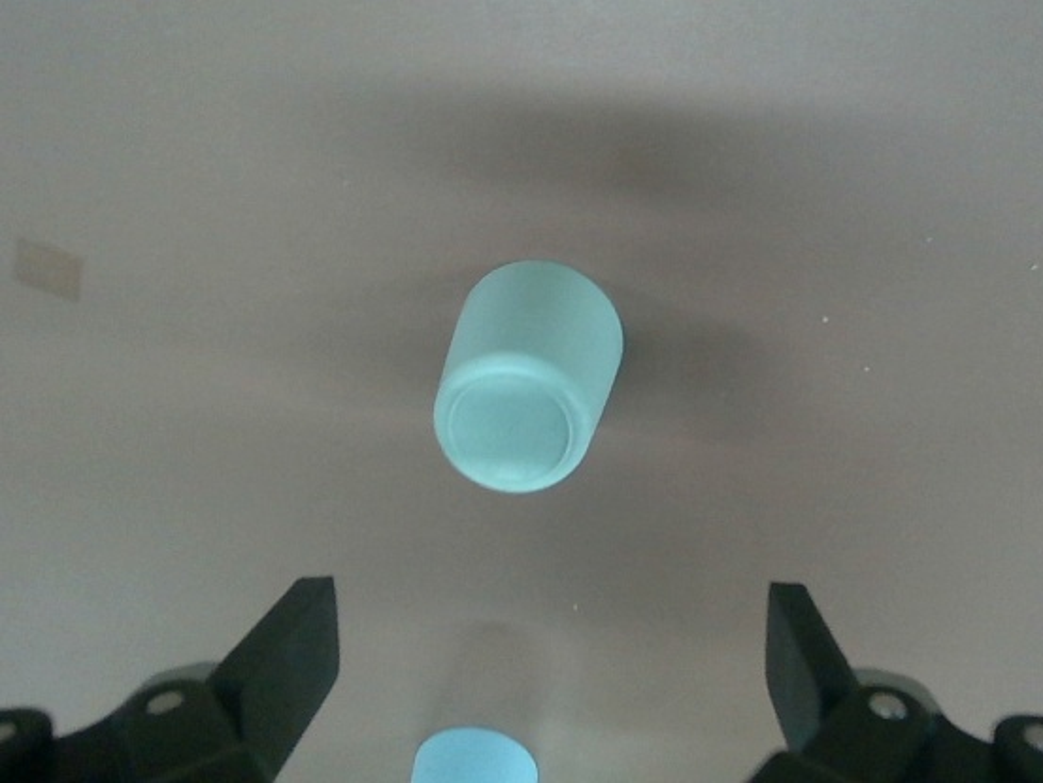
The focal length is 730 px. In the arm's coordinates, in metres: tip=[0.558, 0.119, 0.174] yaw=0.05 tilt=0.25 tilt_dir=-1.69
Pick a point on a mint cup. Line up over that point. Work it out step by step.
Mint cup: at (530, 372)
Going straight down, the gripper lands at: (586, 403)
Offset right in the image: about -0.018 m
Offset up in the image: about 0.013 m
Image right, in the arm's axes = (cos(yaw), sin(yaw)) = (cos(0.05), sin(0.05)) = (0.999, 0.050)
Image up, in the arm's axes = (-sin(yaw), cos(yaw)) = (-0.050, 0.999)
Move = offset right * image right + offset up * image up = -0.018 * (0.999, 0.050) + 0.013 * (-0.050, 0.999) = (-0.019, 0.012) m
Goal = tip + move = (0.558, 0.119) + (-0.019, 0.012) = (0.539, 0.131) m
Length of the move = sqrt((-0.019)^2 + 0.012^2) = 0.022 m
Already lined up (within 0.02 m)? 0.022 >= 0.02, so no
